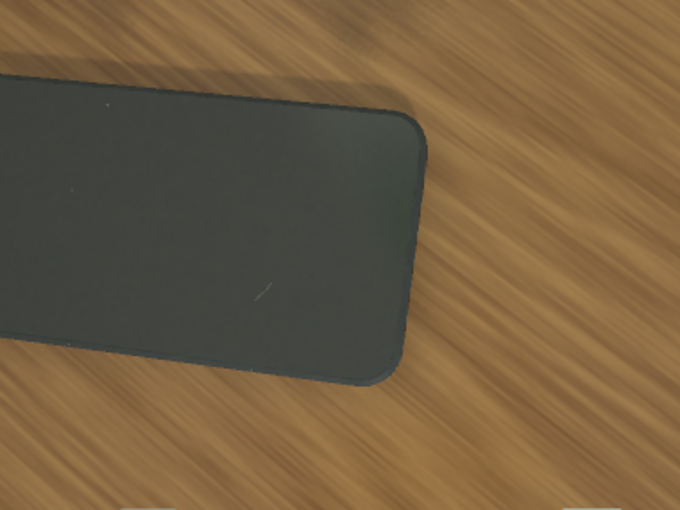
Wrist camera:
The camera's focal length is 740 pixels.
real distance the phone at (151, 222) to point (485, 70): 3.9 inches
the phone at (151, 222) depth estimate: 7.9 inches
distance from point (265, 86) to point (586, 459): 5.2 inches
